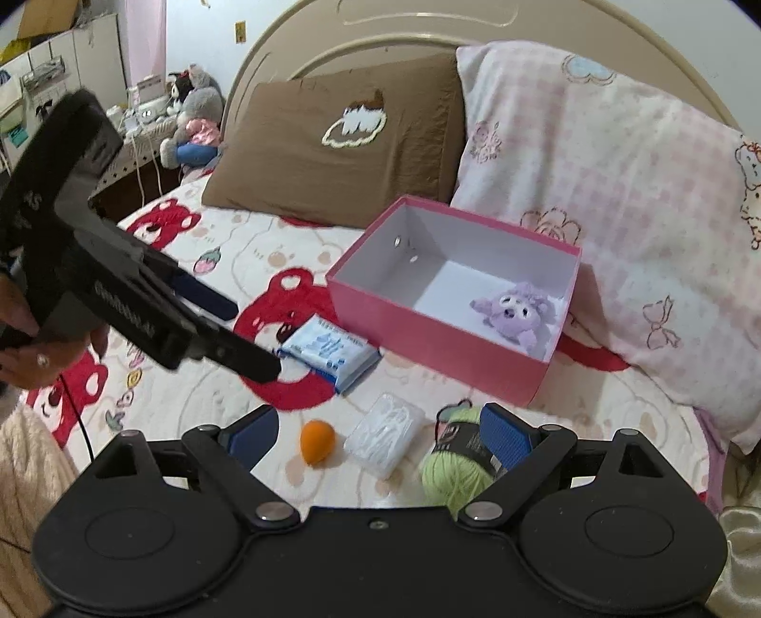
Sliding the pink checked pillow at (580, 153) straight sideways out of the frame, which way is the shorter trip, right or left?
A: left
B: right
B

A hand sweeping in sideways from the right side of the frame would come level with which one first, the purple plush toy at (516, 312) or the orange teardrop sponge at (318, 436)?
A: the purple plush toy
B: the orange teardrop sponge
A

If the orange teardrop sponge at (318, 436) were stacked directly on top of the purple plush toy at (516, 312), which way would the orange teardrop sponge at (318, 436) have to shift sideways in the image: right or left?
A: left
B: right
B

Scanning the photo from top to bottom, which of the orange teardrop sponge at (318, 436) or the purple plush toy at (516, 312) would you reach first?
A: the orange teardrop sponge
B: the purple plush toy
B

